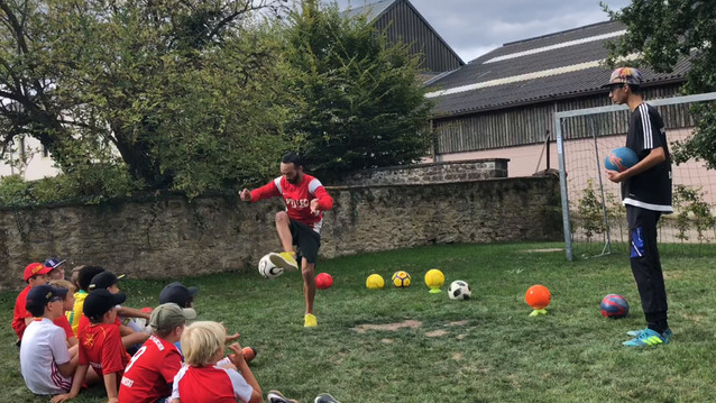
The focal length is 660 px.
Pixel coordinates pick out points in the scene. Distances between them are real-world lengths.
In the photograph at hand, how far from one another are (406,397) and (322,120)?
1530cm

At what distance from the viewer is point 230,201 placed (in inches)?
564

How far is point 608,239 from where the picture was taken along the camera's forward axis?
13937mm

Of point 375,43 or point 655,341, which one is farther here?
point 375,43

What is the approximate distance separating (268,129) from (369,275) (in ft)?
15.3

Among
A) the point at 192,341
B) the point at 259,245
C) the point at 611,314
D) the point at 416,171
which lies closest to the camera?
the point at 192,341

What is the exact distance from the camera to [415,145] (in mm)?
20973

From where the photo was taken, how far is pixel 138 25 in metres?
12.8

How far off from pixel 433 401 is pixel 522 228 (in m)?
14.4

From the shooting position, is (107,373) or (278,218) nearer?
(107,373)

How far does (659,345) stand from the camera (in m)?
5.68

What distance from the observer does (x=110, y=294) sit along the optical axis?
5332 millimetres

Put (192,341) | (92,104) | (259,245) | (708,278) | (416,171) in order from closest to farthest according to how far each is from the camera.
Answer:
(192,341)
(708,278)
(92,104)
(259,245)
(416,171)

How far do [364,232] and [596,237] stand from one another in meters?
5.49

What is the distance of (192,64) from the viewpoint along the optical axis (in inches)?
531

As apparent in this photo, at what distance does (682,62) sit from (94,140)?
1959 cm

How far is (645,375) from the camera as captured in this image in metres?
4.91

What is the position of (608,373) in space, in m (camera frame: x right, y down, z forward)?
(1.85, 1.27, 5.04)

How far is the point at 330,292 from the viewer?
1064 centimetres

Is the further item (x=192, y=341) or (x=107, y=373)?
(x=107, y=373)

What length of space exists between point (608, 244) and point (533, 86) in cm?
1546

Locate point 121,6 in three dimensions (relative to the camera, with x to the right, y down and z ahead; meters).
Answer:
(-4.86, -4.02, 13.28)

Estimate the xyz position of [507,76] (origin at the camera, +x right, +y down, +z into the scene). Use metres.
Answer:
(6.92, -5.78, 30.92)
